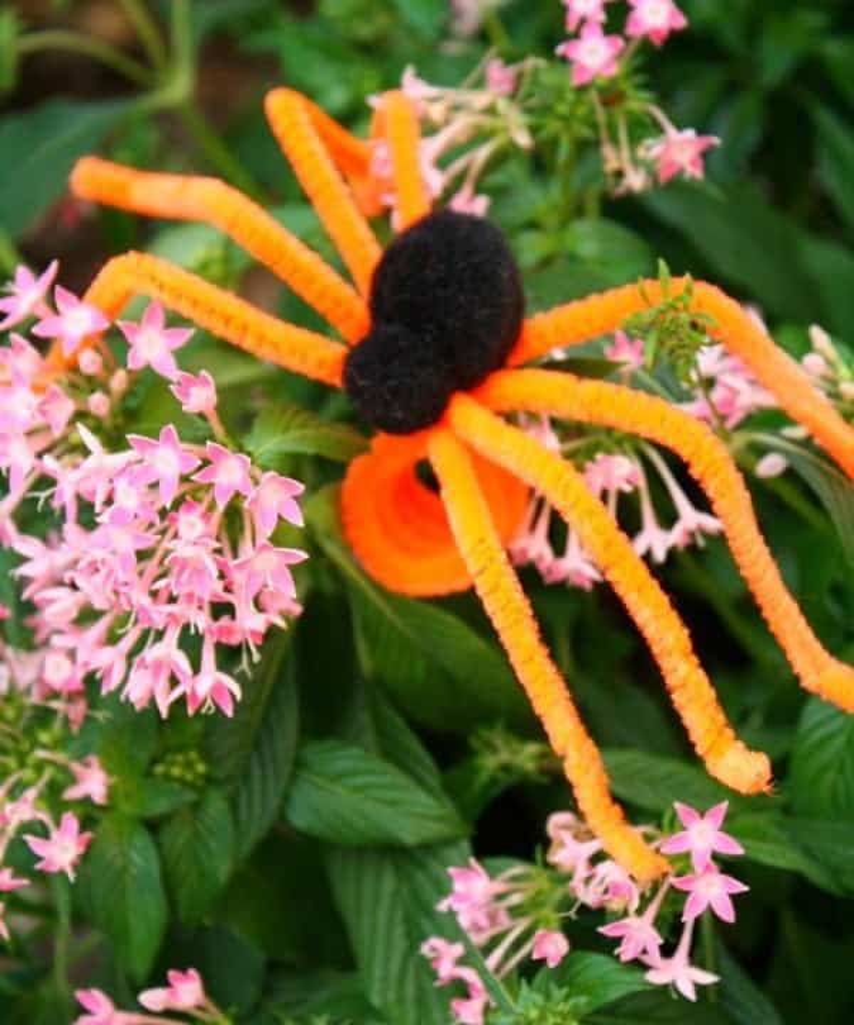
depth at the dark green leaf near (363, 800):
44.8 cm
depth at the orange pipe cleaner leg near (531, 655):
39.2 cm
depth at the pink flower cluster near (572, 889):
40.5 cm
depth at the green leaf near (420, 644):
46.1 cm
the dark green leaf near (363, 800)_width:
1.7 cm
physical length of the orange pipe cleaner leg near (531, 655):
8.3 cm
